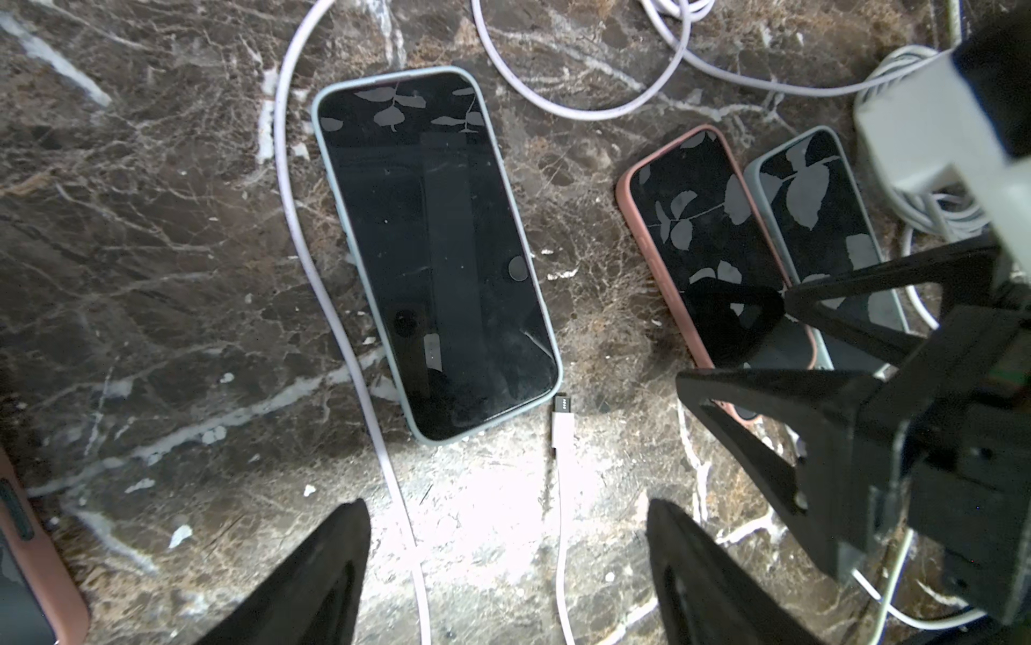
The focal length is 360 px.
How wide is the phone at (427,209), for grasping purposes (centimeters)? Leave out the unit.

7.5

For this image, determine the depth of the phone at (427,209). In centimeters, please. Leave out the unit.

16.2

